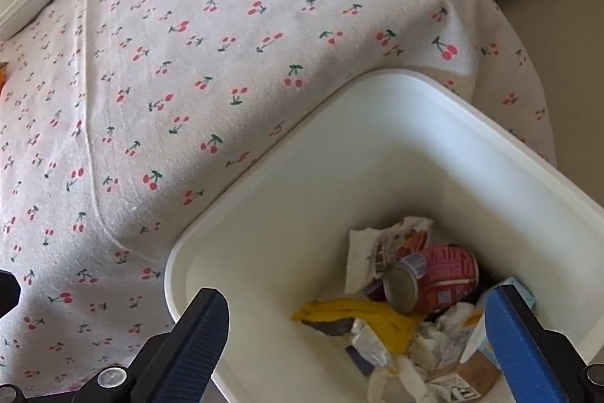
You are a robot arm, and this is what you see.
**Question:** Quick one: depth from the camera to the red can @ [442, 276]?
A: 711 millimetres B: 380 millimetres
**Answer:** B: 380 millimetres

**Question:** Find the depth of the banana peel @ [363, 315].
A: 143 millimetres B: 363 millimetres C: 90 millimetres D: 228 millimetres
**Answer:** B: 363 millimetres

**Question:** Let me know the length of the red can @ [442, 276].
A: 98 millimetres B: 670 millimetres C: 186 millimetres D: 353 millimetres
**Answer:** A: 98 millimetres

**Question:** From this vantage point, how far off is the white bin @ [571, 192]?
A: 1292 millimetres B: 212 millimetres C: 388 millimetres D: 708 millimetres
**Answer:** B: 212 millimetres

